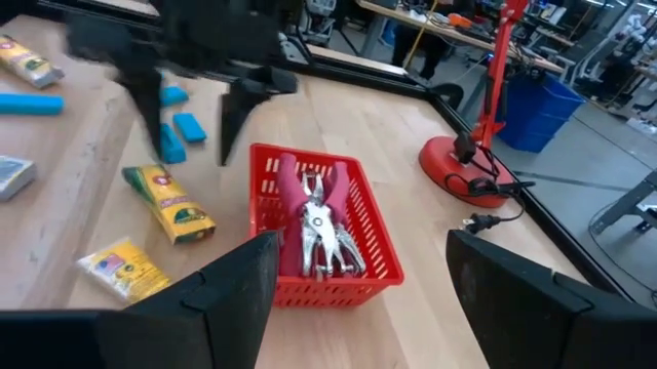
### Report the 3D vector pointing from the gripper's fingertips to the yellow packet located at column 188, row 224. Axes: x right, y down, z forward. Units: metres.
(-0.124, 0.013, 0.158)

